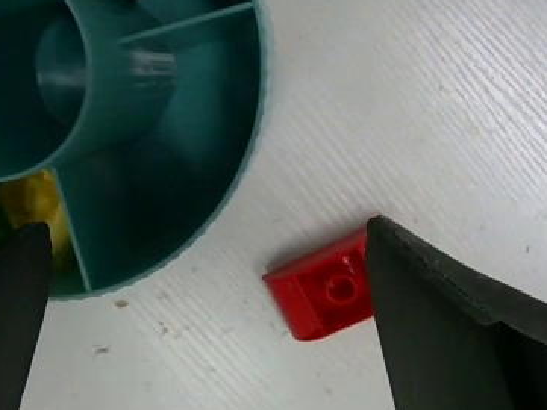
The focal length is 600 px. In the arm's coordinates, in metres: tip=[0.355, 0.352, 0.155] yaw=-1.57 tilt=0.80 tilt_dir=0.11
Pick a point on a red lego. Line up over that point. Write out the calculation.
Red lego: at (321, 291)
Going straight down, the gripper lands at: (251, 177)
Offset right in the picture ≈ 0.031 m
Offset up in the picture ≈ -0.047 m
Picture right, in the arm's axes = (cos(yaw), sin(yaw)) = (cos(-1.57), sin(-1.57)) = (0.001, -1.000)
Picture up, in the arm's axes = (-sin(yaw), cos(yaw)) = (1.000, 0.001)
Move = offset right × picture right + offset up × picture up = 0.031 × (0.001, -1.000) + (-0.047) × (1.000, 0.001) = (-0.047, -0.031) m
Goal = tip + move = (0.355, 0.352) + (-0.047, -0.031) = (0.308, 0.321) m
Distance to move = √((-0.047)² + (-0.031)²) = 0.056 m
Lined up to begin with (within 0.02 m)? 0.056 ≥ 0.02, so no
